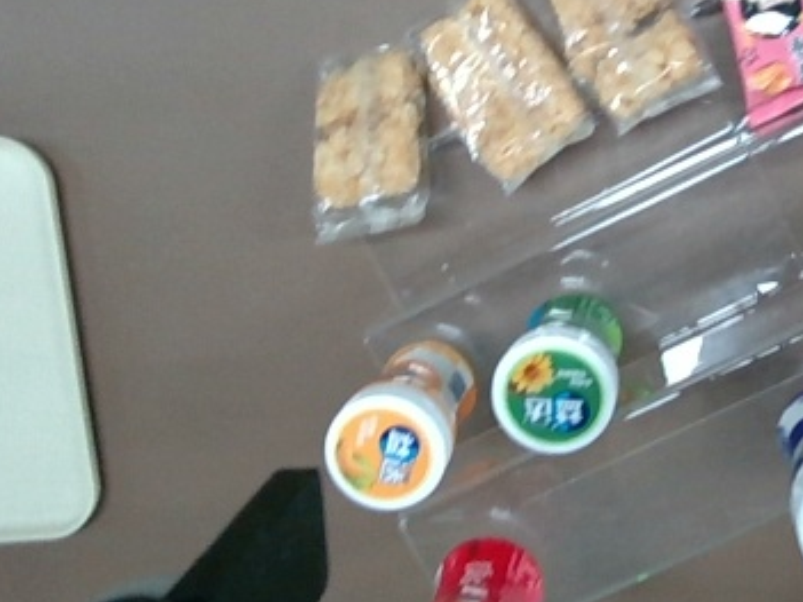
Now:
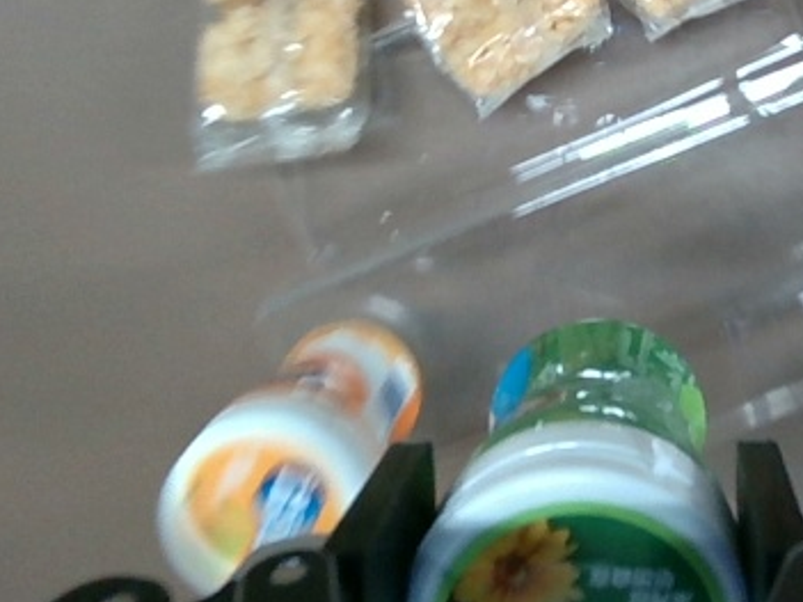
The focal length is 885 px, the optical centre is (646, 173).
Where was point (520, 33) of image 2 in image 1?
[530, 135]
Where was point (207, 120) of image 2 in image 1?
[321, 209]
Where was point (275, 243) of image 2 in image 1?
[366, 291]
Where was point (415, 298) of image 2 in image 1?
[467, 323]
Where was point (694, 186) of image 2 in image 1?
[665, 232]
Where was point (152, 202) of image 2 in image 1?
[278, 267]
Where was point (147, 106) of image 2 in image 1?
[272, 198]
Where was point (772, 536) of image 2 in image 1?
on the gripper
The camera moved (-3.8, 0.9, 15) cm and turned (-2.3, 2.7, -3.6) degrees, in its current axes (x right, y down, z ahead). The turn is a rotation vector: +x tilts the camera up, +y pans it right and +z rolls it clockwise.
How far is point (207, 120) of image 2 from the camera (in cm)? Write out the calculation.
In image 1: (321, 209)
Lens distortion: small
Corrected for the turn = (321, 209) rotated by (2.3, -2.7, 3.6) degrees = (272, 152)
Shift in x = 272 - 207 = 65 px
Pixels from centre = 272 - 646 = -374 px
Depth = (focal length × move right - pixels from centre × move ahead) / shift = (885 × (-3.8) - (-374) × 15) / 65 = (-3363 - (-5610)) / 65 = 2247 / 65 = 34.6 cm
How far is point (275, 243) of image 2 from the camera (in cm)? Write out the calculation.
In image 1: (366, 291)
Lens distortion: small
Corrected for the turn = (366, 291) rotated by (2.3, -2.7, 3.6) degrees = (315, 237)
Shift in x = 315 - 275 = 40 px
Pixels from centre = 315 - 646 = -331 px
Depth = (focal length × move right - pixels from centre × move ahead) / shift = (885 × (-3.8) - (-331) × 15) / 40 = (-3363 - (-4965)) / 40 = 1602 / 40 = 40.0 cm
